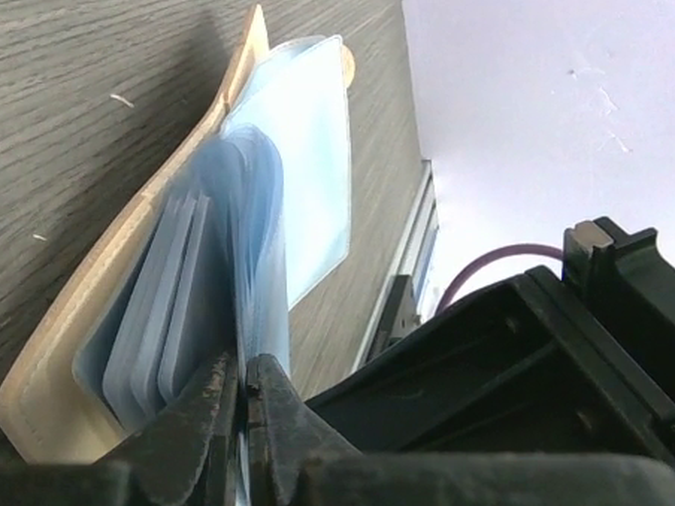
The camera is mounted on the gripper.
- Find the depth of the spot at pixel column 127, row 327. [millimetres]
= 131
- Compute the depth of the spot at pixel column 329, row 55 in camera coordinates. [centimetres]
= 23
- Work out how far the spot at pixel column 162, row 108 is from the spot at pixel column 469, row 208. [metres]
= 0.52
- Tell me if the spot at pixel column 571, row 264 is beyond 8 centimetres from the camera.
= Yes.
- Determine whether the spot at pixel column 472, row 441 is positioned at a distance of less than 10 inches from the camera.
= Yes.
